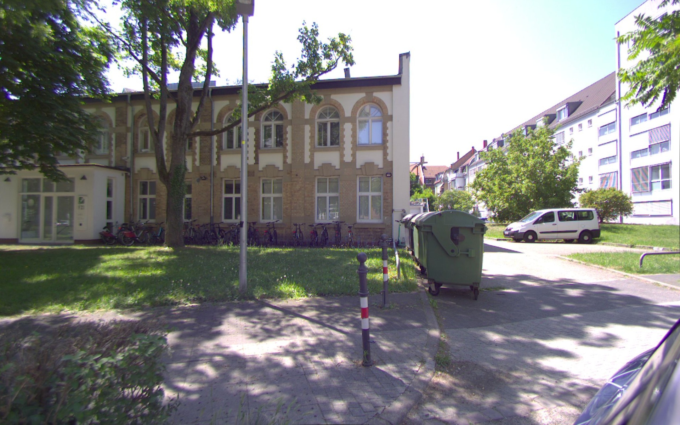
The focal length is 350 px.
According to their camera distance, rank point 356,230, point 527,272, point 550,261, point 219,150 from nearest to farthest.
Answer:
point 527,272 < point 550,261 < point 356,230 < point 219,150

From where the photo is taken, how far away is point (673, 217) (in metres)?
29.2

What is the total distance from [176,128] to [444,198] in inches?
2766

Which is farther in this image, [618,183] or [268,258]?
[618,183]

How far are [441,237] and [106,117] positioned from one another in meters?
20.4

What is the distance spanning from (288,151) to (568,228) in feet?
52.1

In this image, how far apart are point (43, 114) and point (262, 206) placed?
974 cm

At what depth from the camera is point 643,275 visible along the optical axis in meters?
7.81

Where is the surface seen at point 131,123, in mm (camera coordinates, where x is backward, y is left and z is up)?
(-18947, 11004, 4435)

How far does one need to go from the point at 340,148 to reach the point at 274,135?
677 centimetres

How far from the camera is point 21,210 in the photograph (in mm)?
20608

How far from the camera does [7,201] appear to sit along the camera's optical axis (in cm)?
1790

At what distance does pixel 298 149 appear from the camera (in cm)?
1741

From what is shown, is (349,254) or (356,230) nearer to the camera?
(349,254)

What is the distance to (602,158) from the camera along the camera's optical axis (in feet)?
123

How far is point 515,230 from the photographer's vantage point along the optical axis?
19.9 metres

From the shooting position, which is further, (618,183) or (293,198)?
(618,183)

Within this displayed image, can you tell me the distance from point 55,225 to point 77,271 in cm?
1325

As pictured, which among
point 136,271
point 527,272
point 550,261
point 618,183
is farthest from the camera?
point 618,183

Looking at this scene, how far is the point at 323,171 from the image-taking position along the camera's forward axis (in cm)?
1722

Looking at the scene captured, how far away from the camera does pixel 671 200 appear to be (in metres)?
29.3

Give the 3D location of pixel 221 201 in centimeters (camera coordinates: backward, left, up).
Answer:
(-1833, 594, 35)

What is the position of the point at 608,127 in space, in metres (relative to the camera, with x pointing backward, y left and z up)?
(-37.91, -29.47, 8.37)
